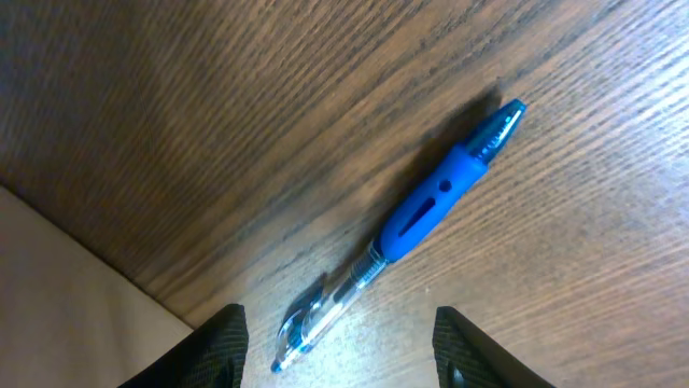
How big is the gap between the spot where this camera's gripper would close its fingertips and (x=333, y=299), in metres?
0.034

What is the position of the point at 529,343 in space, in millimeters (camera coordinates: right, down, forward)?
(69, 55, 128)

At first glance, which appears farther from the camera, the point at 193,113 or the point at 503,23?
the point at 193,113

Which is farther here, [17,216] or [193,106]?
[17,216]

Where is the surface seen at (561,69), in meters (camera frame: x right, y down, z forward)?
(0.054, -0.030, 0.085)

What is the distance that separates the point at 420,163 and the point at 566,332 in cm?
8.2

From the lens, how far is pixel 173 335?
0.514 ft

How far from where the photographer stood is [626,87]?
8.4 cm

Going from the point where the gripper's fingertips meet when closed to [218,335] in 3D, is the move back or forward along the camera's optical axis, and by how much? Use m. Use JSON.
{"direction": "back", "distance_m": 0.021}

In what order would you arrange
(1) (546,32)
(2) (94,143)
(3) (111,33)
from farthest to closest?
(2) (94,143) → (3) (111,33) → (1) (546,32)

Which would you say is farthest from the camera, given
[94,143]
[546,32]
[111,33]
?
[94,143]

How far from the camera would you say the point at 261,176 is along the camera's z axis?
0.119 metres

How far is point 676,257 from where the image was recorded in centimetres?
10.1

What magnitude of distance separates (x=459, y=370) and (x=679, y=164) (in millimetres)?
78

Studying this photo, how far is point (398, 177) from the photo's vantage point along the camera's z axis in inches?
4.25

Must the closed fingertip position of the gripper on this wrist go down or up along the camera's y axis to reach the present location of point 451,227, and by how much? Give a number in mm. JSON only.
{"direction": "up", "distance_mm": 24}

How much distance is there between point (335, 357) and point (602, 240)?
4.42 inches

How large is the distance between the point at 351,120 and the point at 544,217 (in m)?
0.064

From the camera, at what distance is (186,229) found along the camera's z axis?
0.138 meters

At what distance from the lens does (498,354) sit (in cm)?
6.7

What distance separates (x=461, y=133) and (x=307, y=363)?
12.5 cm

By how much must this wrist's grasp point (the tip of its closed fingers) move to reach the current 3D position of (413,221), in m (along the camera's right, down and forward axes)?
(0.021, -0.027, 0.007)

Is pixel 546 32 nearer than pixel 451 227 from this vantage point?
Yes

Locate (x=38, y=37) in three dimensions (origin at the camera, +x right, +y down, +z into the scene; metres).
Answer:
(-0.099, -0.051, 0.113)

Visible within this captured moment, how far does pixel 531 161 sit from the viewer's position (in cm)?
9.7

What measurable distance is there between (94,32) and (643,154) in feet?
0.531

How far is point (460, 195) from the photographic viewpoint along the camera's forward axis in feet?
0.315
